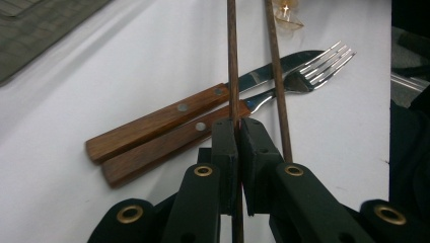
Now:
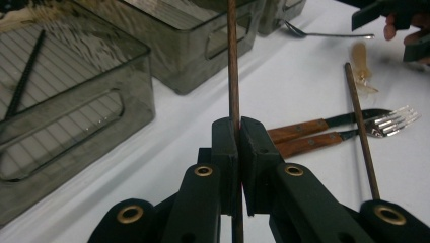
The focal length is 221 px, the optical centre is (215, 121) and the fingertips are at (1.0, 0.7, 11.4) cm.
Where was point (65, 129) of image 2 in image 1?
out of view
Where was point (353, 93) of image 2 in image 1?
[271, 34]
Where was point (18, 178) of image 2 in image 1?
out of view
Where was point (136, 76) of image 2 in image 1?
out of view
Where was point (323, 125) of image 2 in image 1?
[222, 93]
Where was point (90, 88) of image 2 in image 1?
out of view
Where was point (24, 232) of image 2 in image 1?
out of view
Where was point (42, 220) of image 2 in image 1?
out of view
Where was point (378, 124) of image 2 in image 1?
[304, 73]
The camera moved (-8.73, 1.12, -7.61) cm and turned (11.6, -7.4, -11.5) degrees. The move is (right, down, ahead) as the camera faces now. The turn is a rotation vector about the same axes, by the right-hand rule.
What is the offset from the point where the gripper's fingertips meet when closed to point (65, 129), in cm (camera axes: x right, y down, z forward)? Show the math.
Same point in image 1: out of view, so can't triangulate
Depth: about 19.2 cm
Right of the camera: about -13.2 cm
Down from the camera: about 0.7 cm
Offset = (right, down, depth) - fingertips = (-13.2, 0.7, 19.2) - (1.0, 0.7, 11.4) = (-14.2, 0.0, 7.8) cm
Is that point where the fingertips would close? no
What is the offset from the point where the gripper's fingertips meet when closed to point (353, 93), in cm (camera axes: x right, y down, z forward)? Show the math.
Same point in image 1: (271, 34)
Lens distortion: small
Corrected for the turn = (271, 34) rotated by (-11.6, 7.4, 11.5) degrees = (311, 95)
Disparity in x = 311 - 353 = -42 px
Pixels from centre = 311 - 215 = 96 px
Depth = (focal length * move right - pixels from centre * move ahead) / disparity = (221 * (-8.73) - 96 * (-7.61)) / (-42) = (-1929.33 - (-730.56)) / (-42) = -1198.77 / (-42) = 28.5 cm
Right of the camera: about 18.0 cm
Down from the camera: about -3.6 cm
Offset = (right, down, depth) - fingertips = (18.0, -3.6, 28.5) - (1.0, 0.7, 11.4) = (17.0, -4.3, 17.1) cm
Is that point where the fingertips would close? no
